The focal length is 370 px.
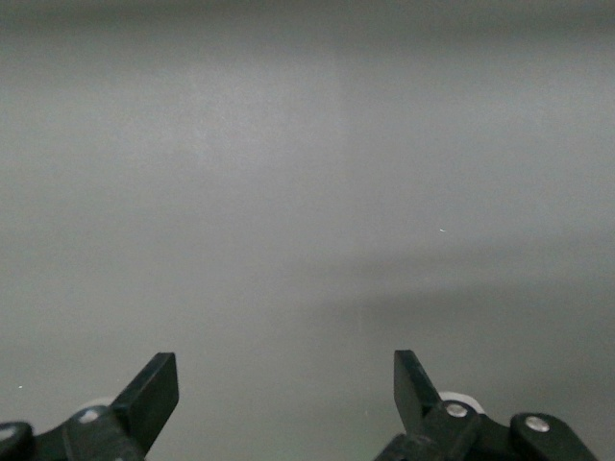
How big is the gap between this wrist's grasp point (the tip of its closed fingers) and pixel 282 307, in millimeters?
429

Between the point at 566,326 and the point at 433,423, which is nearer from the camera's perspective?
the point at 433,423

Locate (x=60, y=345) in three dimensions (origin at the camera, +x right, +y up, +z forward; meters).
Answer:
(-0.405, -0.179, 0.596)

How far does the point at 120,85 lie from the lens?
0.536 m

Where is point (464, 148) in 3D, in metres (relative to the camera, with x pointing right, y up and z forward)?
(0.230, 0.129, 0.553)

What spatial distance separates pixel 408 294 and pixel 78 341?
1.755ft

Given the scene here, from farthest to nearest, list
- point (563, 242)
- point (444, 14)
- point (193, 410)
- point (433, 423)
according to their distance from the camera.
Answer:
point (193, 410) → point (563, 242) → point (444, 14) → point (433, 423)

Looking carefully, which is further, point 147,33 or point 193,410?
point 193,410

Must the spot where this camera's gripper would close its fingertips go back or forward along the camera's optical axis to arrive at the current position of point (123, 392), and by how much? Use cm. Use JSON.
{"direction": "back", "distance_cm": 4.6}

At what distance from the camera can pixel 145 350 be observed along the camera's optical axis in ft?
1.962

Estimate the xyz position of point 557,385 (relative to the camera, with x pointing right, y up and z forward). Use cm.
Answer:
(41.0, -25.0, 61.1)

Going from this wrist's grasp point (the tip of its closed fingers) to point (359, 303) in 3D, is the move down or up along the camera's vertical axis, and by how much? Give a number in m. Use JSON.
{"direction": "down", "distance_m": 0.047}

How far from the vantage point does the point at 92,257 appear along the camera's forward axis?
0.574m

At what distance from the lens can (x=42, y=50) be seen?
1.734ft

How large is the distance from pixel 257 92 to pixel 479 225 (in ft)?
1.275

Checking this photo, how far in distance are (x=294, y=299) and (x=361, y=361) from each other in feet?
0.496

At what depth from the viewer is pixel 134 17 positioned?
523 millimetres

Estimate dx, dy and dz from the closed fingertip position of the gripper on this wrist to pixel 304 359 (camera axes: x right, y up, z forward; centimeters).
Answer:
(0.0, -14.0, 43.7)

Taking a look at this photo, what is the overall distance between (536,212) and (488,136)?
0.460ft

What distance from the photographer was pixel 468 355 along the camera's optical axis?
1.976ft

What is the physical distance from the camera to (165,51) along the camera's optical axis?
0.530 m

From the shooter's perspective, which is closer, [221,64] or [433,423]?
[433,423]

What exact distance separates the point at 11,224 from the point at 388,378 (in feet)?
2.100

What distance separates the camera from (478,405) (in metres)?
0.615

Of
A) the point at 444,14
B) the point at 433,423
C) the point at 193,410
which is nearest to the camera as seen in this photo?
the point at 433,423

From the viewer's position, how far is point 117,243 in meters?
0.571

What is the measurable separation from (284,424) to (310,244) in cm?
31.0
